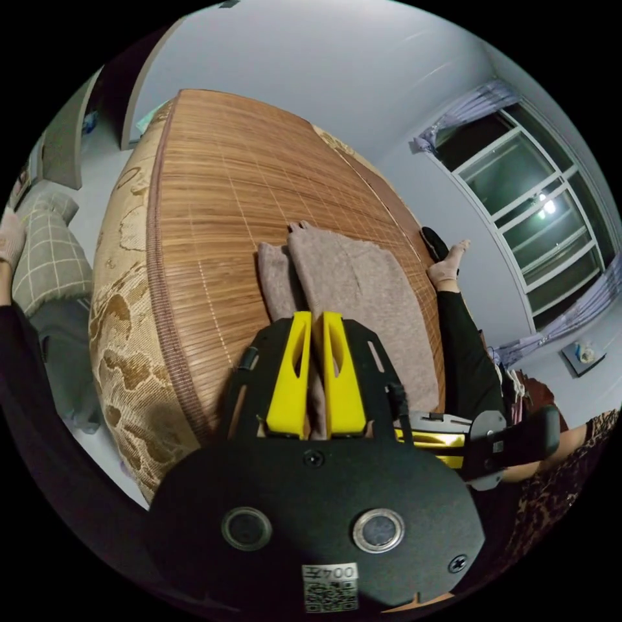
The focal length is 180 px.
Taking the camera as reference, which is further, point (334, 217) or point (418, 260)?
point (418, 260)

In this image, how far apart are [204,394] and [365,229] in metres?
0.499

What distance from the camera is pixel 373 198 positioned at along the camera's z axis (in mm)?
667

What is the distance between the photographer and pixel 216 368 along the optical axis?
136mm

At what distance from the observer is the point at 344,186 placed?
51.8 centimetres

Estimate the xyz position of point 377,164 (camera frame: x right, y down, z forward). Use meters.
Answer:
(0.958, -2.246, 2.052)

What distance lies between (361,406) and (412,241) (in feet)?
2.964

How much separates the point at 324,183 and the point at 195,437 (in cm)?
58.1

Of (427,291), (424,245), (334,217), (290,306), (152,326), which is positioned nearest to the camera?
(152,326)

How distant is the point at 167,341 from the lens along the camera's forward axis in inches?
4.66

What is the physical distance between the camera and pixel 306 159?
44.9 cm

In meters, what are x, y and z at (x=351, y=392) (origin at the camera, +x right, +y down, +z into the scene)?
(0.016, 0.032, 0.072)

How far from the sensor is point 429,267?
2.421ft

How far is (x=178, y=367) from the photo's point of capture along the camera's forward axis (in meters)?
0.117

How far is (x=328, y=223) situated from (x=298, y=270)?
203 millimetres

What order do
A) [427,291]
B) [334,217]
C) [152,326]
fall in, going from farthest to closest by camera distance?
[427,291] > [334,217] > [152,326]

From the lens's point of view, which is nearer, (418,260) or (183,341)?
(183,341)

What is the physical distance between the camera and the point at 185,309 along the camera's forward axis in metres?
0.136

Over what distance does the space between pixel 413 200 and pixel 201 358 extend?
2.819 m

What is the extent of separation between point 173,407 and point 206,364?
45 millimetres

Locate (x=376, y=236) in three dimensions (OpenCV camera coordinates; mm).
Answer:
(181, -230, 476)

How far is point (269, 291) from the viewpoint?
0.182 metres

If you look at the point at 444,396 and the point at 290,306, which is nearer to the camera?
the point at 290,306
